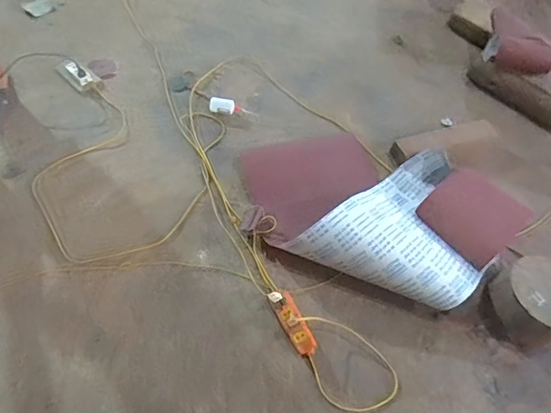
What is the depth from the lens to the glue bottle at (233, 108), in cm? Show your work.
Opposite edges: (209, 108), (256, 114)
True size across the view: about 18.3 cm
Apparent size = sqrt((256 - 209)^2 + (114 - 108)^2) = 47 px
Focal length: about 460 px
Depth = focal length * true size / apparent size = 460 * 18.3 / 47 = 179.1 cm
